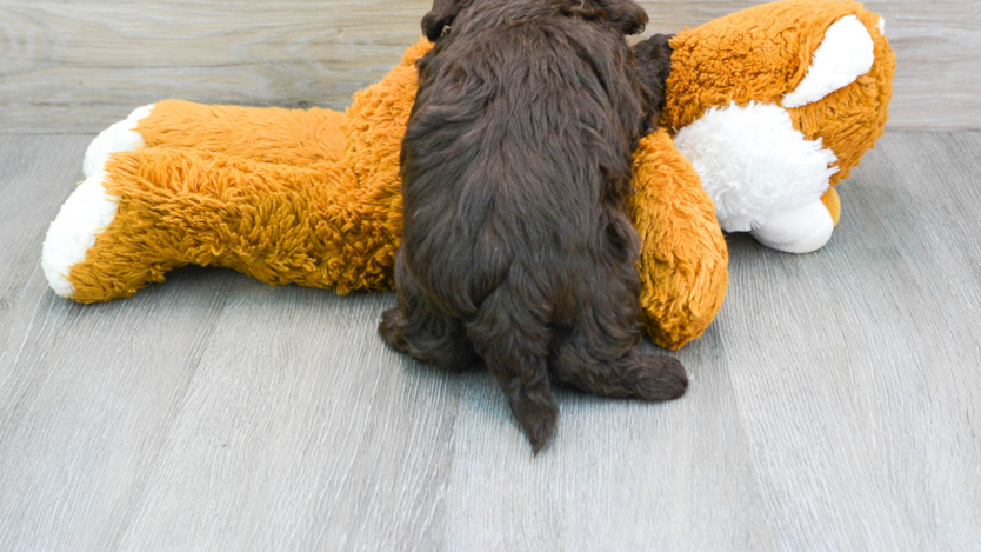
<question>Not the length, the width: how wide is the plush toy at (348, 177)?</question>
<answer>0.228 m.</answer>
<question>Please, the length of the plush toy at (348, 177)?</question>
<answer>0.500 m.</answer>
<question>The plush toy at (348, 177) — depth?</question>
<answer>0.733 m.</answer>
